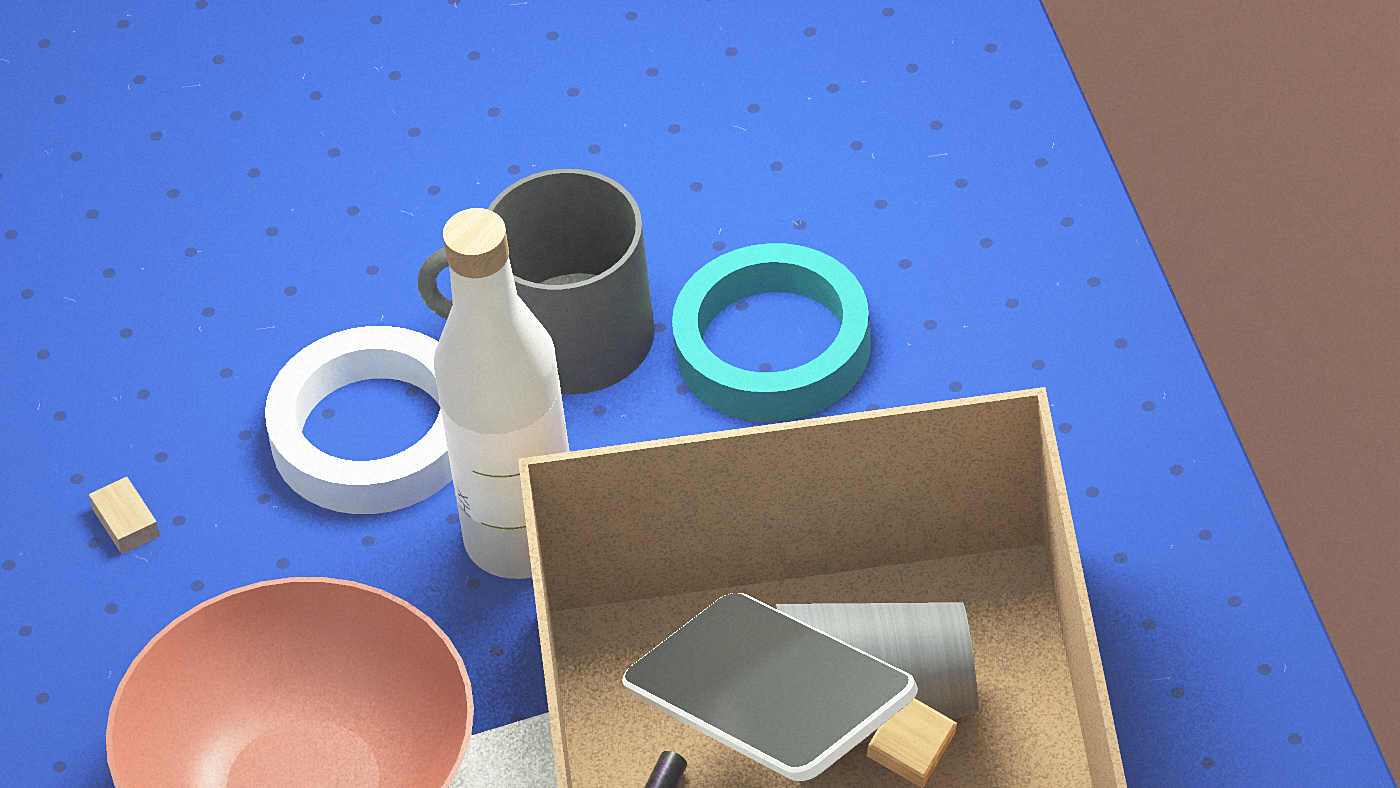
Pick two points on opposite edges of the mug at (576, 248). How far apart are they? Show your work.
Real size ≈ 11.4 cm
Edge pixels: (549, 170), (622, 378)
Apparent size = √((622 - 549)² + (378 - 170)²) = 220 px
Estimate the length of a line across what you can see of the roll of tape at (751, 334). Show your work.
Real size ≈ 10.1 cm
Edge pixels: (675, 343), (868, 321)
Apparent size = √((868 - 675)² + (343 - 321)²) = 194 px
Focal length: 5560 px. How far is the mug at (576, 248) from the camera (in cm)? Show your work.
Depth = focal length × real size / apparent size = 5560 × 11.4 / 220 = 288.1 cm
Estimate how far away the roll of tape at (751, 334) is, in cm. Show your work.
Depth = focal length × real size / apparent size = 5560 × 10.1 / 194 = 289.5 cm
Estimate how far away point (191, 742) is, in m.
2.753
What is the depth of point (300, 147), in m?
3.026
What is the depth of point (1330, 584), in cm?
395.3
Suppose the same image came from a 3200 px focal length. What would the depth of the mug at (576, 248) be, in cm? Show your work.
Depth = focal length × real size / apparent size = 3200 × 11.4 / 220 = 165.8 cm
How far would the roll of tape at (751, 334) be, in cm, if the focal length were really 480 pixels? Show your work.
Depth = focal length × real size / apparent size = 480 × 10.1 / 194 = 25.0 cm
